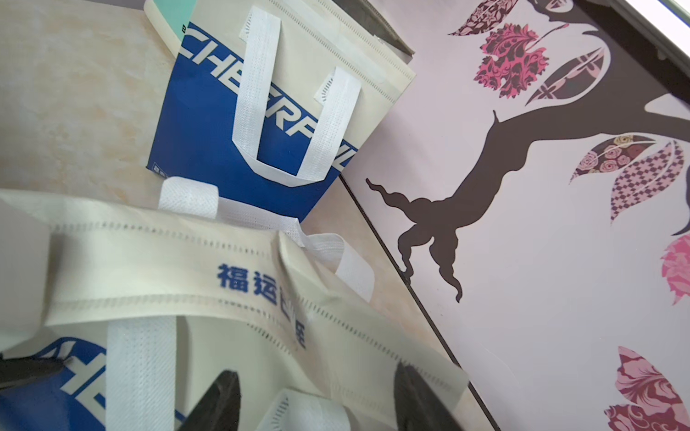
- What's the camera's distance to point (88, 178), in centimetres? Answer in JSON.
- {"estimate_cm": 33.4}
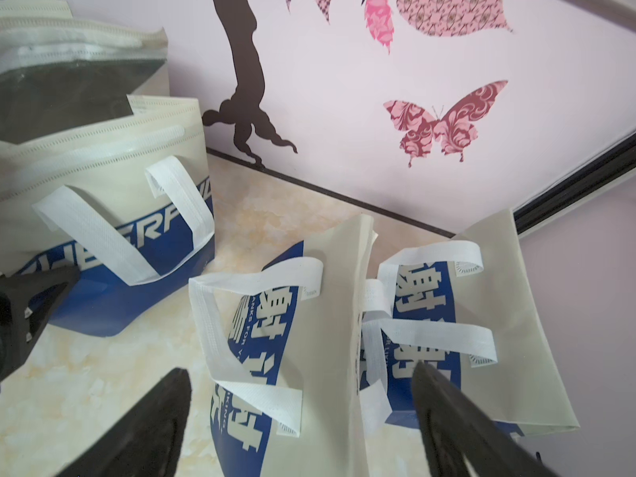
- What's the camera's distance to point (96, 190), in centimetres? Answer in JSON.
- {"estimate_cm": 20.0}
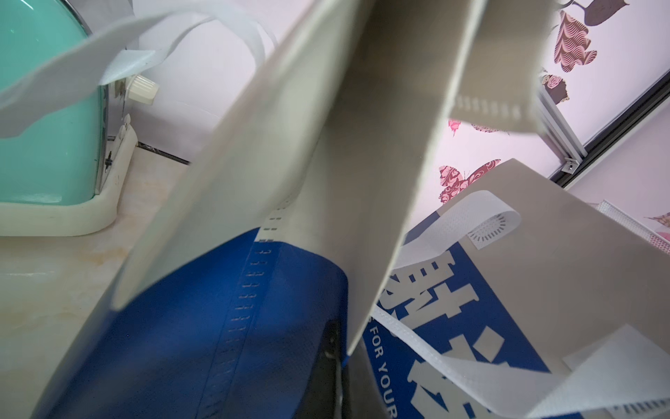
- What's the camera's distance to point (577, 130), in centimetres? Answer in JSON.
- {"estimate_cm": 58.9}
